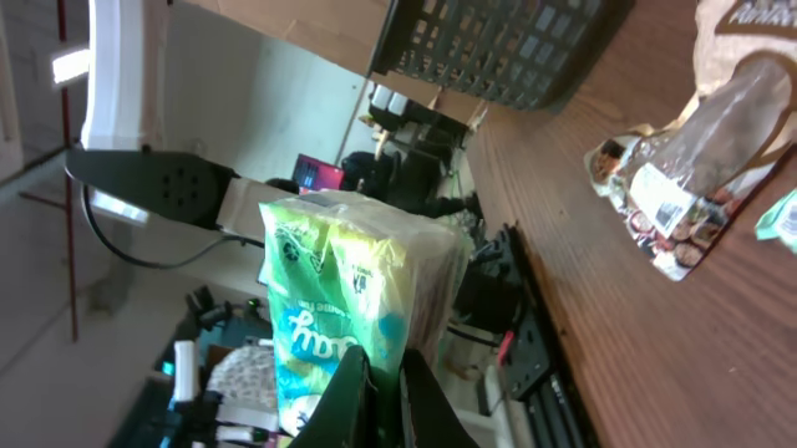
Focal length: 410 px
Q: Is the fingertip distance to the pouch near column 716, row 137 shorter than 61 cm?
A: yep
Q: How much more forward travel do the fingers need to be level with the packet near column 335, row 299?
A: around 1 cm
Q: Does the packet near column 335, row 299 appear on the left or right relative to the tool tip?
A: left
